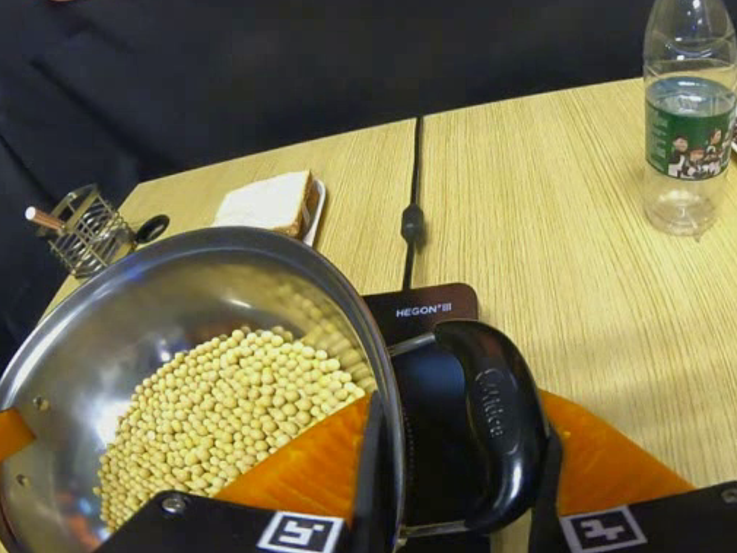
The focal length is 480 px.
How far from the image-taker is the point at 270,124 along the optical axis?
2.022ft

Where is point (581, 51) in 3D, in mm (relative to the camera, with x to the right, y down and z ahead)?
(257, -307, 463)

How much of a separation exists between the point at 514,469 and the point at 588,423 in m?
0.03

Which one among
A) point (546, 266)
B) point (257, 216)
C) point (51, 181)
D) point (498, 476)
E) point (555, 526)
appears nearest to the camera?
point (555, 526)

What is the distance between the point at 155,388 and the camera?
0.27 meters

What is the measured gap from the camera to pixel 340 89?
1.825 ft

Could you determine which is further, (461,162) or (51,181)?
(51,181)

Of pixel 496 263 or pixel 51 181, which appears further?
pixel 51 181

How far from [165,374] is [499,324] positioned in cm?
22.3

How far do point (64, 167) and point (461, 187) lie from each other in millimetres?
728

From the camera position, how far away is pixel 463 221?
1.277ft

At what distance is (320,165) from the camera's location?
1.763ft

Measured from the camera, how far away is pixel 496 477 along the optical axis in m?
0.11

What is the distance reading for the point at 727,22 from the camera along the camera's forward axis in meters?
0.17

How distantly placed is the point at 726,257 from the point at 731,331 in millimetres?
70

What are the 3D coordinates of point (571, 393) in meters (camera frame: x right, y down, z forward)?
(0.115, 0.083, 0.251)

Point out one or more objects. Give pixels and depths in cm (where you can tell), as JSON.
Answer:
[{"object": "water bottle", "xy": [688, 95]}, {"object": "pot", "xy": [151, 329], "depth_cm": 28.0}, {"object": "cooktop", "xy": [421, 307]}]

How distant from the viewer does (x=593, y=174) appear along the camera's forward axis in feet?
1.21
